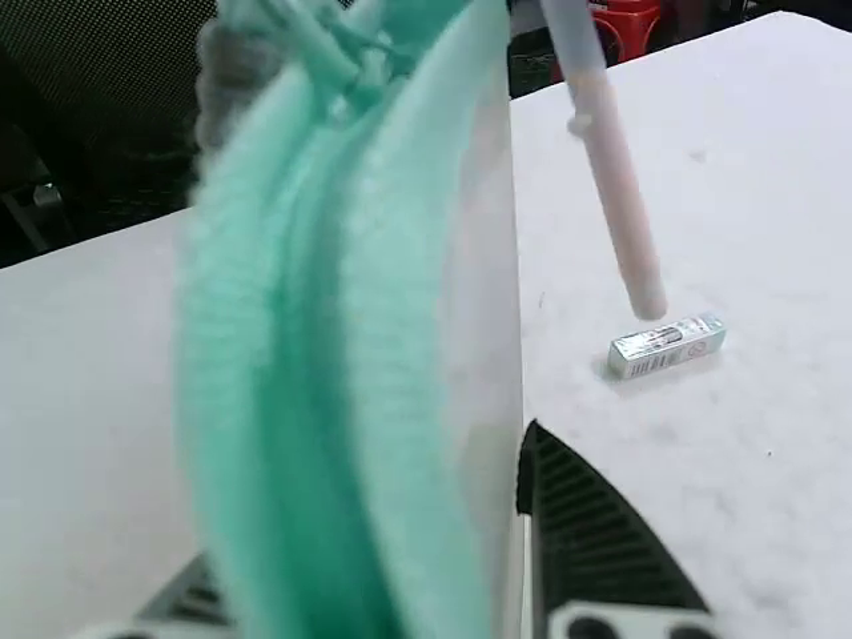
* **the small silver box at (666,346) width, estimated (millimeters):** 21
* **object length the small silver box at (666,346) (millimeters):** 62
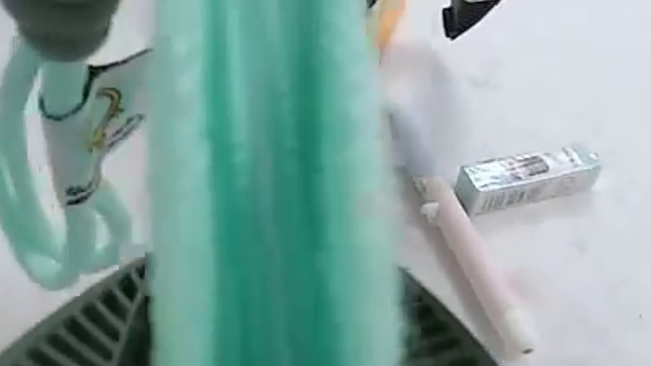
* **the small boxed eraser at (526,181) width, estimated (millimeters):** 20
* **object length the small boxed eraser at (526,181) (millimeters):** 61
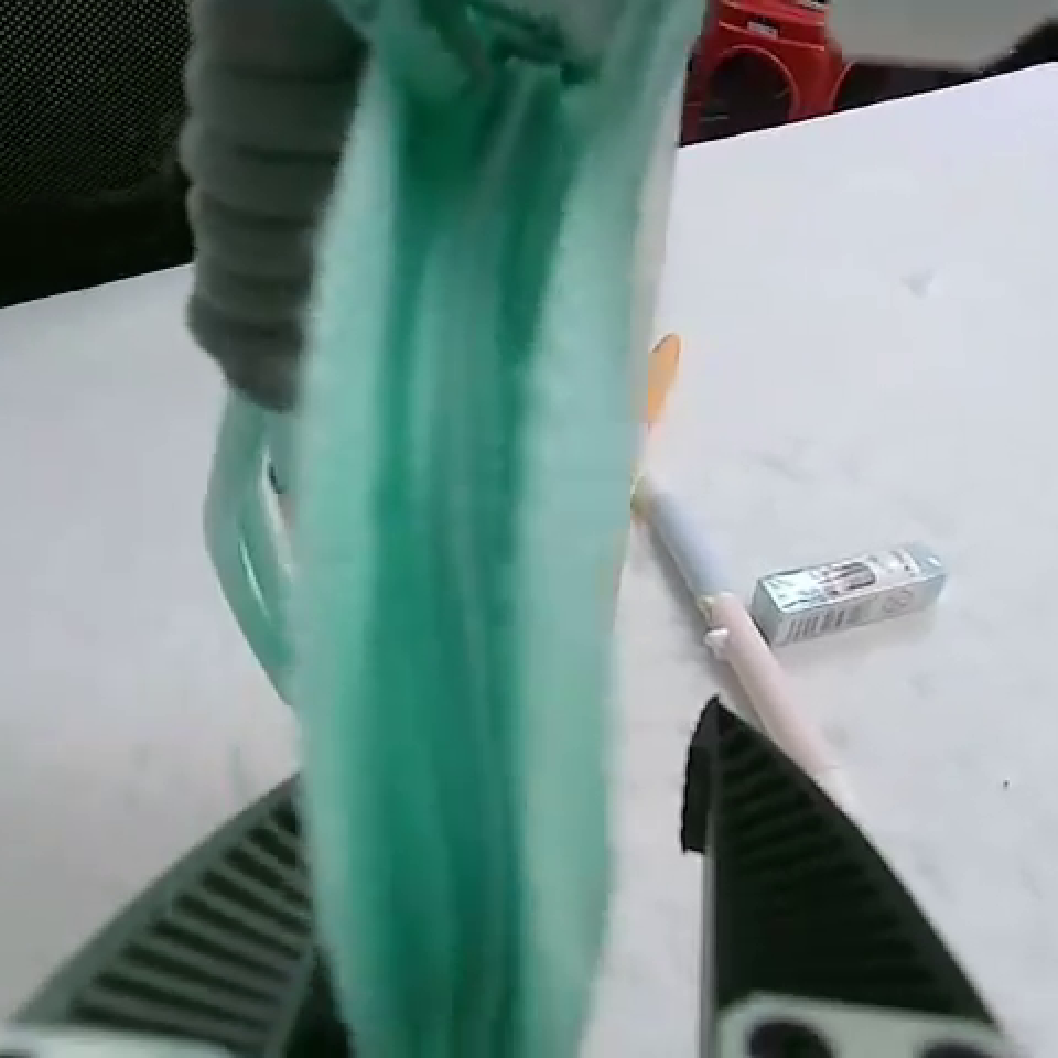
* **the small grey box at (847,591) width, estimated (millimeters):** 21
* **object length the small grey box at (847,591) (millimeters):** 61
